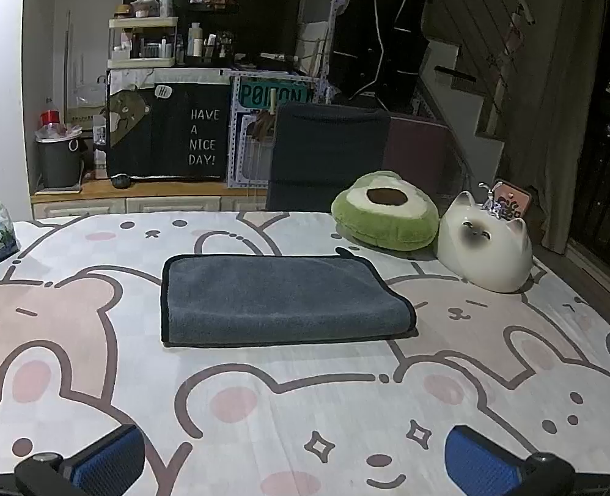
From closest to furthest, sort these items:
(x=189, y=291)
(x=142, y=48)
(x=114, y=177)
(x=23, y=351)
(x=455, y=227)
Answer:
1. (x=23, y=351)
2. (x=189, y=291)
3. (x=455, y=227)
4. (x=142, y=48)
5. (x=114, y=177)

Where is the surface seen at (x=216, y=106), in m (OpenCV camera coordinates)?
(-0.426, -0.703, 2.145)

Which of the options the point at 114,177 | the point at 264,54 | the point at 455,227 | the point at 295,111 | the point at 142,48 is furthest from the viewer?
the point at 264,54

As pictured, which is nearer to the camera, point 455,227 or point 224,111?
point 455,227

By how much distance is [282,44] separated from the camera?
7.862 ft

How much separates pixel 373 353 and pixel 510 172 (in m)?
3.082

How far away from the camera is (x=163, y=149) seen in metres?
2.185

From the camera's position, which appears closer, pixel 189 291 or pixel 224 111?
pixel 189 291

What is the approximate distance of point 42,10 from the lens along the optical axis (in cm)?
180.6

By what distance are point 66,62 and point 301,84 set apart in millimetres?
1292

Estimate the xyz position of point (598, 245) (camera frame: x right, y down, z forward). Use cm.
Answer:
(203.7, -9.8, 271.3)

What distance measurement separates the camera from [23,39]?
165.5cm

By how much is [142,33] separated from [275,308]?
6.438ft

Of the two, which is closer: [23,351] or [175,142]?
[23,351]

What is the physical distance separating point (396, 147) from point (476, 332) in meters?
1.664

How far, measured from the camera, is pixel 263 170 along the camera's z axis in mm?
2298

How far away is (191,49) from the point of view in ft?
6.640

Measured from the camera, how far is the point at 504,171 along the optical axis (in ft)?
10.054

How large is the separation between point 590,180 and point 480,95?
3.729 ft

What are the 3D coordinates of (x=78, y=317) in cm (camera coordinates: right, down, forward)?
(-26.6, 7.4, 48.6)

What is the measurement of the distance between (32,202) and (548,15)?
3363 mm

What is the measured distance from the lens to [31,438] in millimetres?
325

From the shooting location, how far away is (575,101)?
103.80 inches
